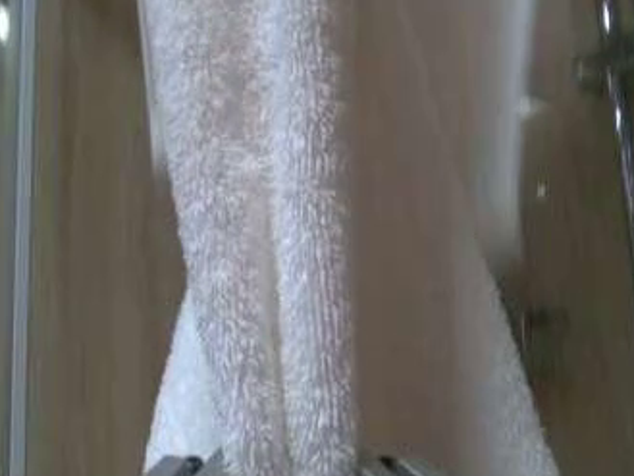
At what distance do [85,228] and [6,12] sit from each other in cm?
46.0

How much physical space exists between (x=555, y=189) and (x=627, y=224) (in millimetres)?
131

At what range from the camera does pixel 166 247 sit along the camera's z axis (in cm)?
91.3

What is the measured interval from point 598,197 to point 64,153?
776 millimetres

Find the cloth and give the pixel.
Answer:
(243, 151)

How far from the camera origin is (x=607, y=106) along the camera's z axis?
0.97 m

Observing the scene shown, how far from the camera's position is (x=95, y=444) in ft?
2.69

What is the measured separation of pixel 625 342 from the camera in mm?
929

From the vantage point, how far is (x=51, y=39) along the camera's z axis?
33.29 inches

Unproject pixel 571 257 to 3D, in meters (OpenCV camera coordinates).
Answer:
(0.388, 0.022, 1.010)

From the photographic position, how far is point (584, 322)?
3.228ft

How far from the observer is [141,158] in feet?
2.98

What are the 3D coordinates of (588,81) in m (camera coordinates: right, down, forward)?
(0.407, -0.177, 0.995)

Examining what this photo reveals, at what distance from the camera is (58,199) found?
2.714 ft

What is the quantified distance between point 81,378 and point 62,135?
9.95 inches
